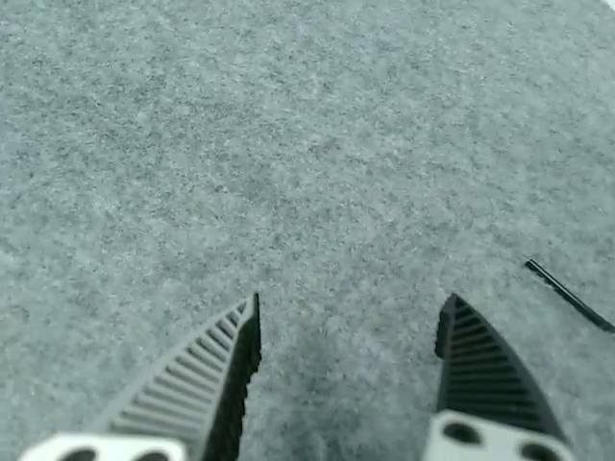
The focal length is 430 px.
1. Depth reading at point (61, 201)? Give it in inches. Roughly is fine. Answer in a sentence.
Looking through the camera, point (61, 201) is about 8 inches away.
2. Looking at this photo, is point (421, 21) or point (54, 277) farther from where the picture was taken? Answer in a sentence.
Between point (421, 21) and point (54, 277), the one lying at greater depth is point (421, 21).
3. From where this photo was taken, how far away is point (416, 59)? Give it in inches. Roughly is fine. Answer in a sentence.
In this image, the depth of point (416, 59) is roughly 11 inches.
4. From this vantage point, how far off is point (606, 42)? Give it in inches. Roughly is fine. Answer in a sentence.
Relative to the camera, point (606, 42) sits at a depth of 13 inches.
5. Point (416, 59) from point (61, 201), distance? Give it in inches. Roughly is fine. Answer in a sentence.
The real-world distance between point (416, 59) and point (61, 201) is approximately 9 inches.
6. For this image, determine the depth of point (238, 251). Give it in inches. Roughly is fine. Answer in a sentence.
The camera sees point (238, 251) at a depth of 8 inches.
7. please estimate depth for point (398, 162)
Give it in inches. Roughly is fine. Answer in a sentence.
In camera coordinates, point (398, 162) has a depth of 9 inches.
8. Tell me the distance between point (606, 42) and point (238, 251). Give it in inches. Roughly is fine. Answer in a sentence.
The direct distance between point (606, 42) and point (238, 251) works out to 13 inches.
